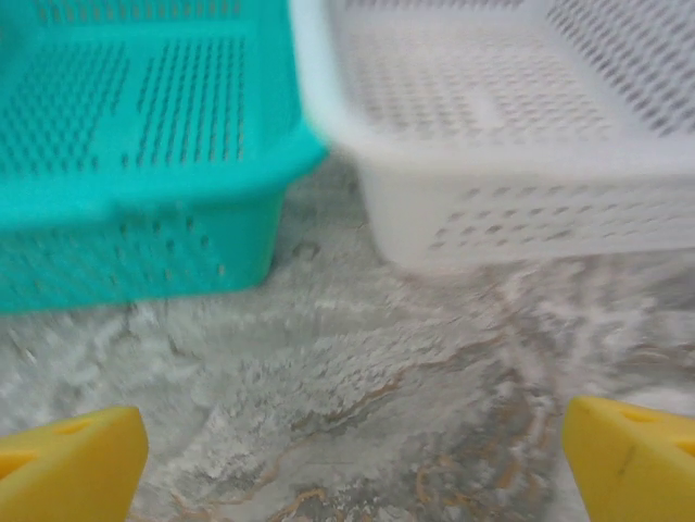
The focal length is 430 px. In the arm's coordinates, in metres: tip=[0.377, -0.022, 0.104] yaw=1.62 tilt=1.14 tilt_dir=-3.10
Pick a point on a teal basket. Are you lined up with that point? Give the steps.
Teal basket: at (155, 136)
Spot straight below the gripper: (349, 501)
Gap right in the picture ≈ -0.129 m
Gap up in the picture ≈ 0.215 m
Picture right, in the arm's axes = (cos(yaw), sin(yaw)) = (cos(1.62), sin(1.62)) = (-0.049, 0.999)
Picture up, in the arm's axes = (-sin(yaw), cos(yaw)) = (-0.999, -0.049)
Move = gap right × picture right + gap up × picture up = -0.129 × (-0.049, 0.999) + 0.215 × (-0.999, -0.049) = (-0.208, -0.139) m
Target = tip + move = (0.377, -0.022) + (-0.208, -0.139) = (0.169, -0.161) m
Distance to move = √((-0.208)² + (-0.139)²) = 0.250 m
Lined up (within 0.02 m)? 0.250 ≥ 0.02, so no
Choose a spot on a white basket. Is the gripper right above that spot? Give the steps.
White basket: at (513, 129)
Spot straight below the gripper: (349, 501)
Gap right in the picture ≈ 0.115 m
Gap up in the picture ≈ 0.225 m
Picture right, in the arm's axes = (cos(yaw), sin(yaw)) = (cos(1.62), sin(1.62)) = (-0.049, 0.999)
Picture up, in the arm's axes = (-sin(yaw), cos(yaw)) = (-0.999, -0.049)
Move = gap right × picture right + gap up × picture up = 0.115 × (-0.049, 0.999) + 0.225 × (-0.999, -0.049) = (-0.230, 0.104) m
Target = tip + move = (0.377, -0.022) + (-0.230, 0.104) = (0.147, 0.082) m
Distance to move = √((-0.230)² + 0.104²) = 0.252 m
Lined up (within 0.02 m)? 0.252 ≥ 0.02, so no
